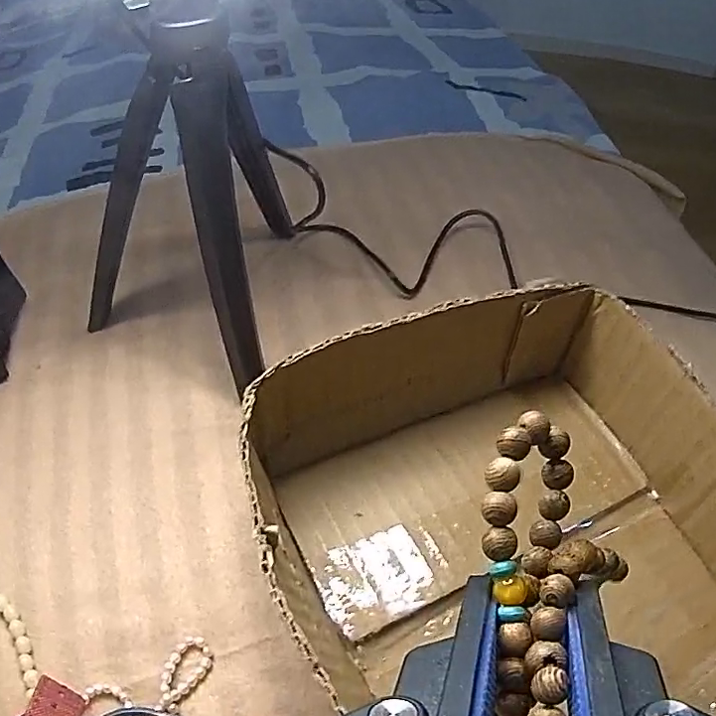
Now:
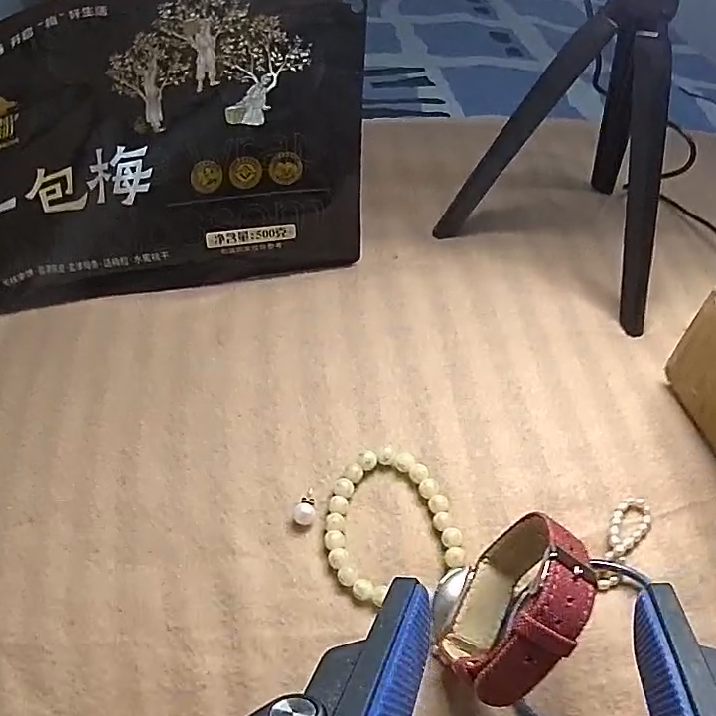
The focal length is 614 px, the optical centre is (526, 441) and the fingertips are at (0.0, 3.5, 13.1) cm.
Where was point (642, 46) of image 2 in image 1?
[179, 97]
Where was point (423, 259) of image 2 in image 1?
[62, 365]
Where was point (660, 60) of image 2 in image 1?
[200, 110]
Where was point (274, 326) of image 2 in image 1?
out of view
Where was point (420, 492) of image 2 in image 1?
[11, 633]
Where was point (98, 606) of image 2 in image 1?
out of view
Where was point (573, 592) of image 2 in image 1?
out of view
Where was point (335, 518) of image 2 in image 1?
out of view
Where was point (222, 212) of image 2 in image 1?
out of view
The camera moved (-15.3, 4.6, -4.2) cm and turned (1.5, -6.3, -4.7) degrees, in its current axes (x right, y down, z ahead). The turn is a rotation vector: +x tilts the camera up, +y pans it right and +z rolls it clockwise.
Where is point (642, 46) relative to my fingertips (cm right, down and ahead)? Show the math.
Same point in image 1: (179, 97)
Lens distortion: too large to triangulate
Depth ≈ 23.5 cm
Right of the camera ≈ 5.3 cm
Down from the camera ≈ -18.1 cm
From the fingertips = (right, down, depth) − fingertips = (5.3, -18.1, 23.5) − (0.0, 3.5, 13.1) = (5.3, -21.6, 10.4) cm
Between the fingers? no
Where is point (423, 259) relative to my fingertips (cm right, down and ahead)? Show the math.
Same point in image 1: (62, 365)
Lens distortion: too large to triangulate
Depth ≈ 31.4 cm
Right of the camera ≈ -5.5 cm
Down from the camera ≈ -9.7 cm
From the fingertips = (right, down, depth) − fingertips = (-5.5, -9.7, 31.4) − (0.0, 3.5, 13.1) = (-5.5, -13.2, 18.3) cm
Between the fingers? no
